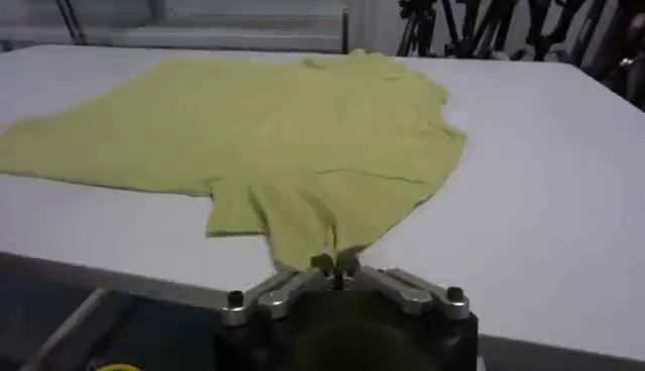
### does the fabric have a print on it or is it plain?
plain, with some creases

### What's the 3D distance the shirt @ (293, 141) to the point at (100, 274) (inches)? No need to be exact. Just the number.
9

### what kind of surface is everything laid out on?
it's a smooth white tabletop.

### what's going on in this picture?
a robot gripper is at the edge of a yellow-green shirt that's spread out on a white table.

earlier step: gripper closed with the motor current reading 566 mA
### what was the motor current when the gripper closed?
566 mA

